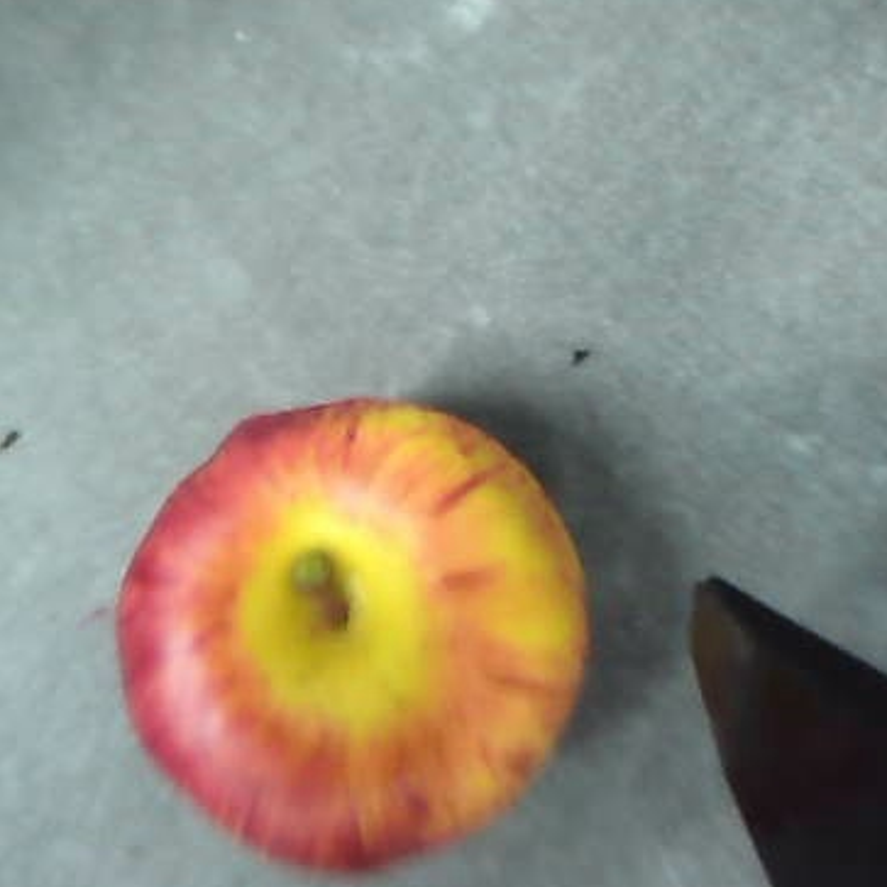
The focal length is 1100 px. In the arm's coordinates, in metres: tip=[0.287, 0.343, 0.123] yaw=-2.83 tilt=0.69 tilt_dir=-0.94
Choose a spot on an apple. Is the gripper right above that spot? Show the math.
Apple: pixel (355, 626)
Going straight down, the gripper lands at: (390, 627)
Error right in the image ~ -0.005 m
Error up in the image ~ 0.001 m
Image right, in the arm's axes = (cos(yaw), sin(yaw)) = (cos(-2.83), sin(-2.83)) = (-0.952, -0.307)
Image up, in the arm's axes = (-sin(yaw), cos(yaw)) = (0.307, -0.952)
Move = error right * image right + error up * image up = -0.005 * (-0.952, -0.307) + 0.001 * (0.307, -0.952) = (0.005, 0.001) m
New position = tip + move = (0.287, 0.343) + (0.005, 0.001) = (0.292, 0.344) m
Distance to move = sqrt(0.005**2 + 0.001**2) = 0.005 m
Lined up (within 0.02 m)? 0.005 < 0.02, so yes
